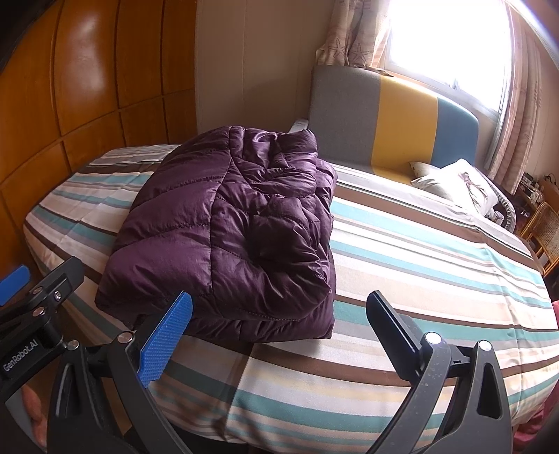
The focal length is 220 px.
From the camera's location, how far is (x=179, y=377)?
0.505ft

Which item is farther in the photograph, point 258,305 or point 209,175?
point 209,175

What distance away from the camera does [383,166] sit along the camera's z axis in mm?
1040

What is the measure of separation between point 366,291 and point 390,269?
60 millimetres

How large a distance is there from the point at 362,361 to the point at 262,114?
1.546 metres

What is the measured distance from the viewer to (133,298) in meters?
0.127

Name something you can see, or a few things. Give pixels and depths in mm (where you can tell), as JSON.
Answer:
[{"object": "jacket", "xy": [231, 227], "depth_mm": 163}, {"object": "bed", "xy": [419, 251], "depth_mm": 299}, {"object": "white pillow", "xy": [458, 185], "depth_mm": 647}, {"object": "wicker chair", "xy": [542, 227]}]

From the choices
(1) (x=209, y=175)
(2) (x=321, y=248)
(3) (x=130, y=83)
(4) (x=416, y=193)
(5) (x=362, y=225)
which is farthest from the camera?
(3) (x=130, y=83)

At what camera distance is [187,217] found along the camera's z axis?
0.164 metres

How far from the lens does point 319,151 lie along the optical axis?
1.087m

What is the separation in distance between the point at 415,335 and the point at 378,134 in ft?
3.809

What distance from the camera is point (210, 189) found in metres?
0.187

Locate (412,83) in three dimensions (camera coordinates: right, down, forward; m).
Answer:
(0.759, -0.872, 0.828)

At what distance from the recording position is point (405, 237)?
321 millimetres

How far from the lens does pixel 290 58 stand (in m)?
1.054

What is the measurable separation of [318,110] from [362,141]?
0.287m

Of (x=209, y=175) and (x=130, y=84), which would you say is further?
(x=130, y=84)

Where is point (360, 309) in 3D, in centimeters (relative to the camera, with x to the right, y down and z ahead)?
(9.0, 8.2, 21.8)
